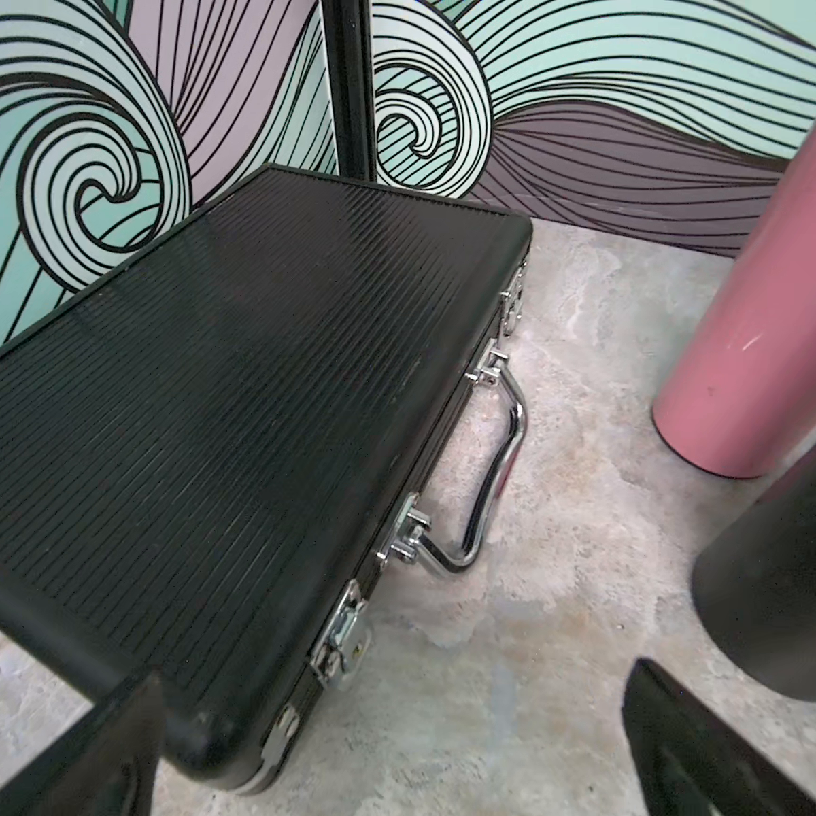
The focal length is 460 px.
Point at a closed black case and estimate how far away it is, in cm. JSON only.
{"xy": [188, 424], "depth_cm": 19.0}
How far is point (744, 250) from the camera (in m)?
0.195
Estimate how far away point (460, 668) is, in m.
0.189
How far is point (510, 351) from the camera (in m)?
0.301
